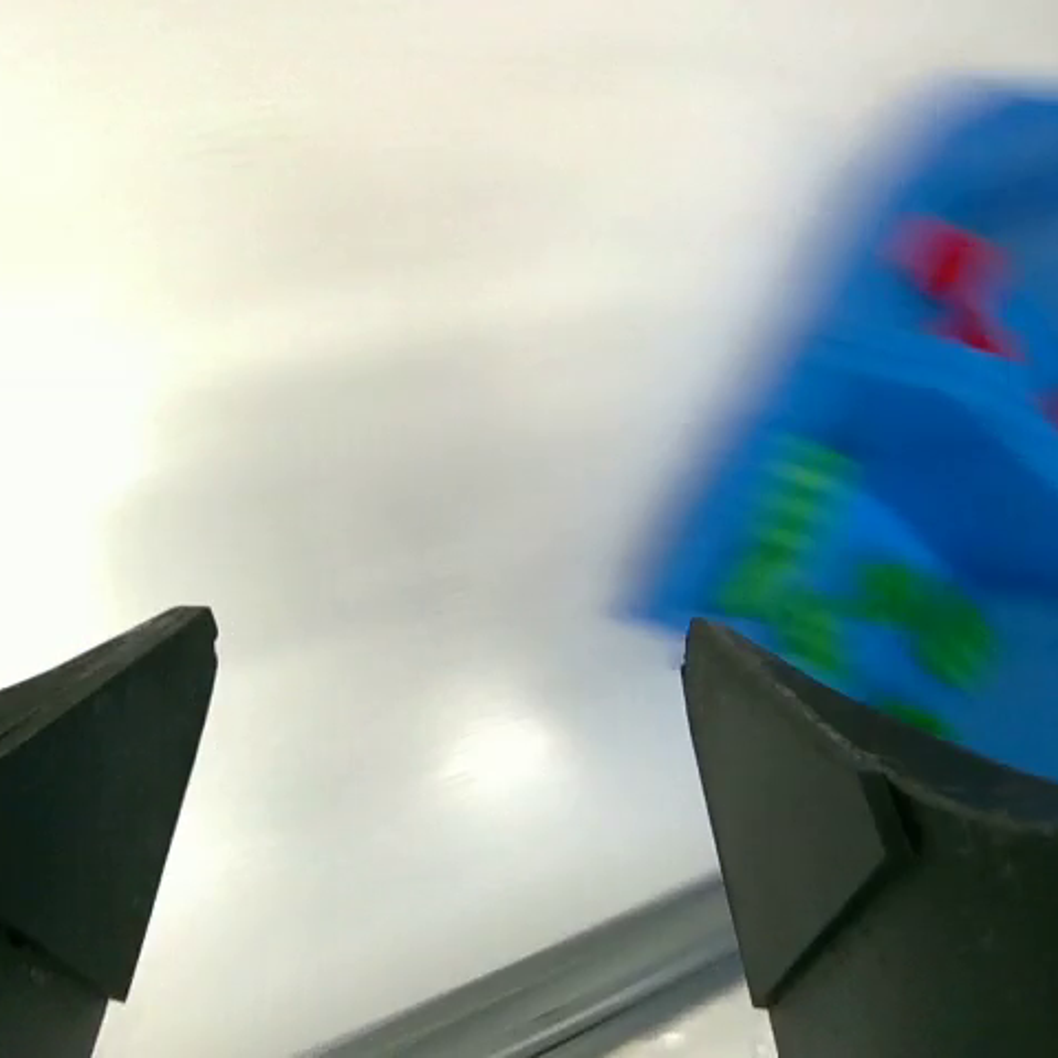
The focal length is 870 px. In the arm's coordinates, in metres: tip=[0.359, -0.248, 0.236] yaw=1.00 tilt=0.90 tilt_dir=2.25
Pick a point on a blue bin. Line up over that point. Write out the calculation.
Blue bin: pixel (915, 530)
Spot straight below the gripper: (265, 551)
Gap right in the image ≈ 0.345 m
Gap up in the image ≈ 0.008 m
Image right, in the arm's axes = (cos(yaw), sin(yaw)) = (cos(1.00), sin(1.00)) = (0.540, 0.841)
Image up, in the arm's axes = (-sin(yaw), cos(yaw)) = (-0.841, 0.540)
Move = gap right × image right + gap up × image up = 0.345 × (0.540, 0.841) + 0.008 × (-0.841, 0.540) = (0.180, 0.294) m
Goal = tip + move = (0.359, -0.248) + (0.180, 0.294) = (0.539, 0.046) m
Length of the move = √(0.180² + 0.294²) = 0.345 m
Lined up before the move (within 0.02 m)? 0.345 ≥ 0.02, so no
